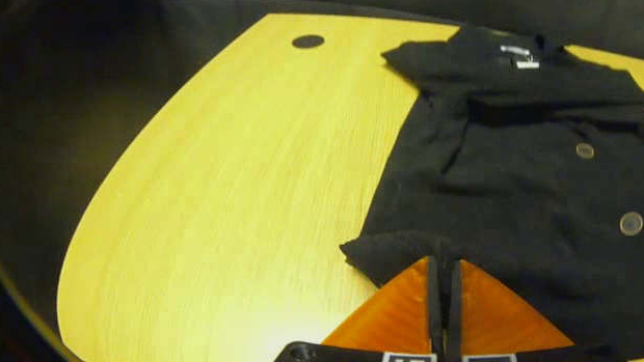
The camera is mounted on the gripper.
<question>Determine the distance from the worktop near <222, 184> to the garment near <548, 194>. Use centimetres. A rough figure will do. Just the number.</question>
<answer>28</answer>
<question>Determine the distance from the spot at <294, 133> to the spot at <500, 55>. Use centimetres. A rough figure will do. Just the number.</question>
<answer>33</answer>
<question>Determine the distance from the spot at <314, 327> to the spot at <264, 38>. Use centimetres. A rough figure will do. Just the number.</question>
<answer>47</answer>
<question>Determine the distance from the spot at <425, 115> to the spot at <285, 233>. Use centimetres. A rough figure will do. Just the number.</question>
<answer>19</answer>
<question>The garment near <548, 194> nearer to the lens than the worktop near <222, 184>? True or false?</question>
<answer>True.</answer>
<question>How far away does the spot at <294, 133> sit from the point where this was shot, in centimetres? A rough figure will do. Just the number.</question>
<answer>32</answer>
